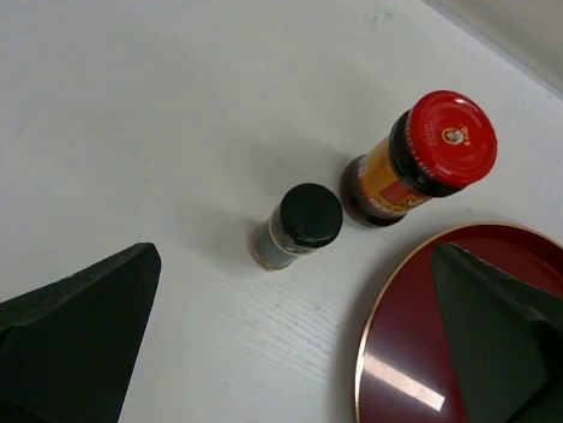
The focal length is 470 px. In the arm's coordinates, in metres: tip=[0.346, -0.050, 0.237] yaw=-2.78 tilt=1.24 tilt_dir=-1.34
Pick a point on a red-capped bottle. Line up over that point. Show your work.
Red-capped bottle: at (441, 147)
Where the gripper would land: (195, 319)
Error right in the image: about 0.126 m
Error up in the image: about 0.098 m
Image right, in the arm's axes = (cos(yaw), sin(yaw)) = (cos(-2.78), sin(-2.78)) = (-0.935, -0.354)
Image up, in the arm's axes = (-sin(yaw), cos(yaw)) = (0.354, -0.935)
Move = error right * image right + error up * image up = 0.126 * (-0.935, -0.354) + 0.098 * (0.354, -0.935) = (-0.083, -0.136) m
Goal = tip + move = (0.346, -0.050) + (-0.083, -0.136) = (0.263, -0.186) m
Length of the move = sqrt((-0.083)^2 + (-0.136)^2) = 0.159 m
Lined up already (within 0.02 m)? 0.159 >= 0.02, so no
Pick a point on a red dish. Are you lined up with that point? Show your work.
Red dish: at (411, 417)
Where the gripper would land: (195, 319)
Error right in the image: about 0.176 m
Error up in the image: about -0.072 m
Image right, in the arm's axes = (cos(yaw), sin(yaw)) = (cos(-2.78), sin(-2.78)) = (-0.935, -0.354)
Image up, in the arm's axes = (-sin(yaw), cos(yaw)) = (0.354, -0.935)
Move = error right * image right + error up * image up = 0.176 * (-0.935, -0.354) + (-0.072) * (0.354, -0.935) = (-0.190, 0.005) m
Goal = tip + move = (0.346, -0.050) + (-0.190, 0.005) = (0.156, -0.045) m
Length of the move = sqrt((-0.190)^2 + 0.005^2) = 0.190 m
Lined up (within 0.02 m)? 0.190 >= 0.02, so no
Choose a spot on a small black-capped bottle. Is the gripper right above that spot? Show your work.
Small black-capped bottle: at (307, 219)
Where the gripper would land: (195, 319)
Error right in the image: about 0.049 m
Error up in the image: about 0.052 m
Image right, in the arm's axes = (cos(yaw), sin(yaw)) = (cos(-2.78), sin(-2.78)) = (-0.935, -0.354)
Image up, in the arm's axes = (-sin(yaw), cos(yaw)) = (0.354, -0.935)
Move = error right * image right + error up * image up = 0.049 * (-0.935, -0.354) + 0.052 * (0.354, -0.935) = (-0.027, -0.066) m
Goal = tip + move = (0.346, -0.050) + (-0.027, -0.066) = (0.319, -0.116) m
Length of the move = sqrt((-0.027)^2 + (-0.066)^2) = 0.071 m
Lined up (within 0.02 m)? 0.071 >= 0.02, so no
